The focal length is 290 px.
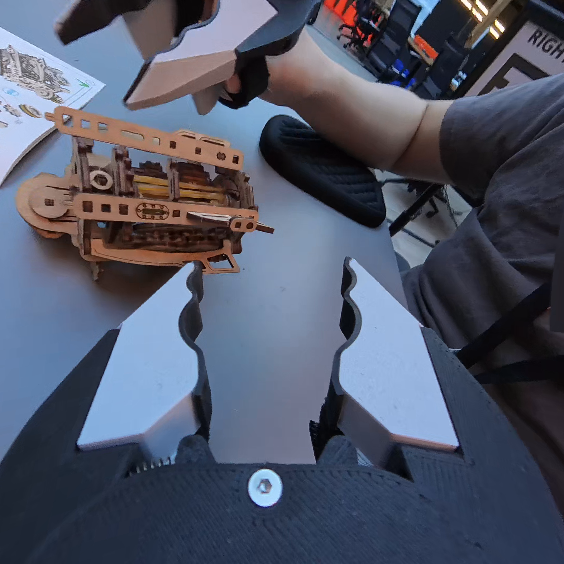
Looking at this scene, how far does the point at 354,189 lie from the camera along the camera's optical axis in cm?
35.6

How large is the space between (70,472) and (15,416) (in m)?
0.09

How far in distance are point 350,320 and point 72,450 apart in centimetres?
8.3

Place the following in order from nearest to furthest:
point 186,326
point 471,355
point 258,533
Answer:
point 258,533 → point 186,326 → point 471,355

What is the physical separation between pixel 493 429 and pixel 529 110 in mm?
377

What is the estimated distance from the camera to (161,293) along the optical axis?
4.15 inches

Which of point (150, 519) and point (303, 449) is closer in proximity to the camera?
point (150, 519)

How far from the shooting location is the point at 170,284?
110mm

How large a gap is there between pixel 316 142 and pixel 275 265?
0.21 metres

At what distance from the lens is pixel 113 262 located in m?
0.17

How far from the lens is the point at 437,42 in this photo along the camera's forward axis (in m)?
4.66

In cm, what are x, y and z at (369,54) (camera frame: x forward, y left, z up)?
(368.8, -108.7, 282.5)

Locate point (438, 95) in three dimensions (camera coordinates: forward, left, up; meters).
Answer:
(3.018, -1.585, 1.891)

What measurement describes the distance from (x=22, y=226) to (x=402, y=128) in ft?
1.31

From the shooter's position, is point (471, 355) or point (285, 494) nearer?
point (285, 494)

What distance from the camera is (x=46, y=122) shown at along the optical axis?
18.9cm

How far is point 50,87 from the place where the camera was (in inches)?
8.34

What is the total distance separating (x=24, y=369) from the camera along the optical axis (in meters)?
0.12

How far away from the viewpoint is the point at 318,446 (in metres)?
0.17

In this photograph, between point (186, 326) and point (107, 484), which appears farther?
point (186, 326)

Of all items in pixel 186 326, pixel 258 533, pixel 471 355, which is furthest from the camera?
pixel 471 355

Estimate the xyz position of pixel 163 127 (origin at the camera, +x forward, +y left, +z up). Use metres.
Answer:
(0.258, 0.106, 0.138)

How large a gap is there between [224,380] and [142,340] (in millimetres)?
89
